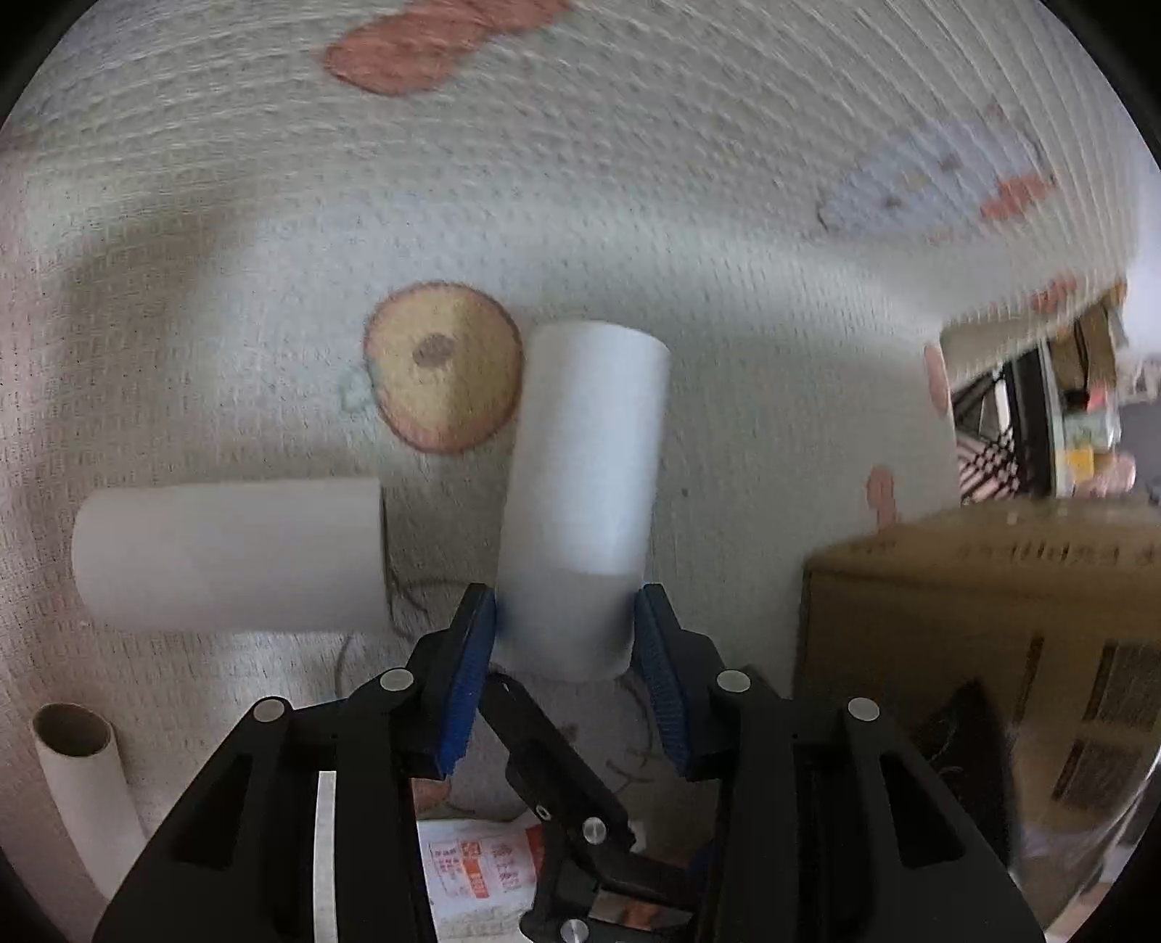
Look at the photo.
Estimate depth: the patterned cloth.
=> 15.9 centimetres
Estimate depth: the white paper roll.
=> 11.7 centimetres
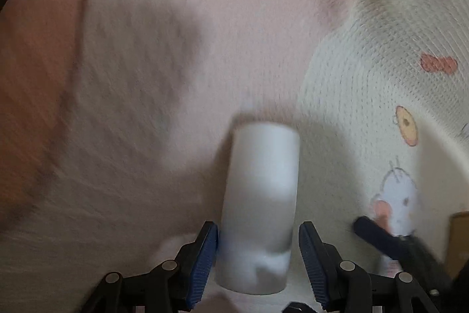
Estimate depth: the white paper roll.
=> 11.9 centimetres
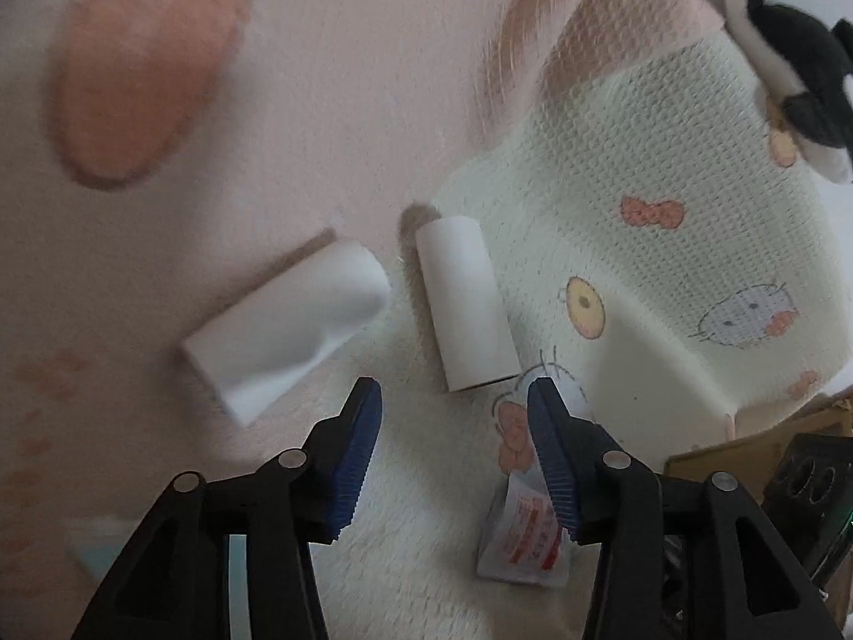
Estimate depth: the brown cardboard box.
=> 22.1 centimetres
